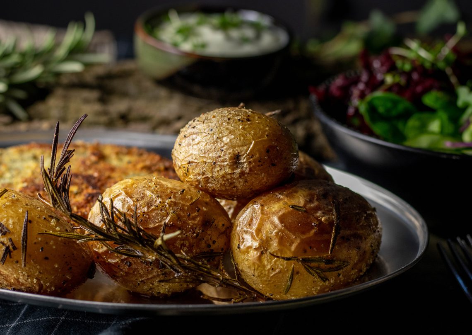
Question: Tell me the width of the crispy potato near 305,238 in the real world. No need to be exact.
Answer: 6 centimeters wide.

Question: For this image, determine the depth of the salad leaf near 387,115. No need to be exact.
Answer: I'd say 43 centimeters.

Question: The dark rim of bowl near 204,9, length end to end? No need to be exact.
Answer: Approximately 13 centimeters.

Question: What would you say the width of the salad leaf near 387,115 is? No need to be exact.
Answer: About 3 centimeters.

